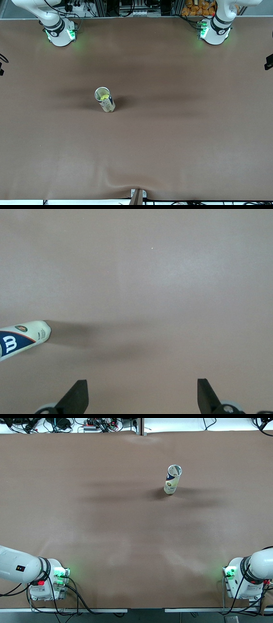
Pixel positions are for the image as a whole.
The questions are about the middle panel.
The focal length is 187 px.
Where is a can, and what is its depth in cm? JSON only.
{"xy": [21, 337], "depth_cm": 46.1}
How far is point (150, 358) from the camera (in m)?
0.61
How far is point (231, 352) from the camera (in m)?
0.61
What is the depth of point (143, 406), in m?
0.63
